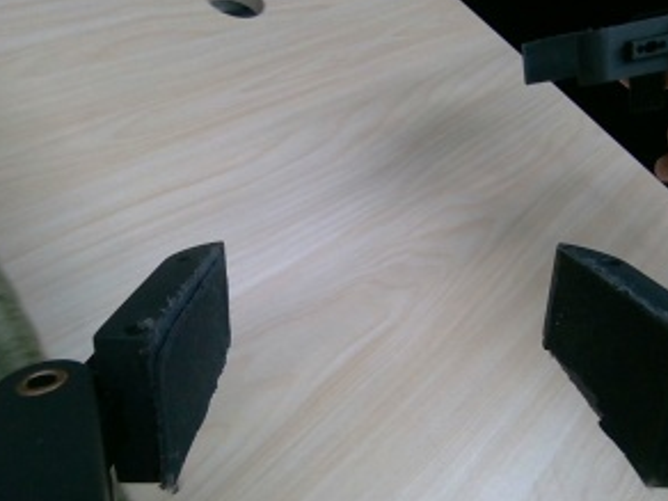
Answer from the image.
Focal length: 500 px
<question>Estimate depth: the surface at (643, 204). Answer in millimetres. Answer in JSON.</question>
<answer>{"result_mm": 441}</answer>
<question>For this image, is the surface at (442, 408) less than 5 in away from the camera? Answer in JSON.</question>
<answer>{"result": false}</answer>
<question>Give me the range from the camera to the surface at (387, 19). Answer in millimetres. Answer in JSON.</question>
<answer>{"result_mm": 471}</answer>
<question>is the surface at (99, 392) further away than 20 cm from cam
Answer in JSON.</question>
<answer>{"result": false}</answer>
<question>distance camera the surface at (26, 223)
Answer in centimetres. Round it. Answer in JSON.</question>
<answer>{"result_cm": 27}</answer>
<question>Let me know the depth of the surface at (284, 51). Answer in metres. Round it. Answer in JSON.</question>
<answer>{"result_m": 0.40}</answer>
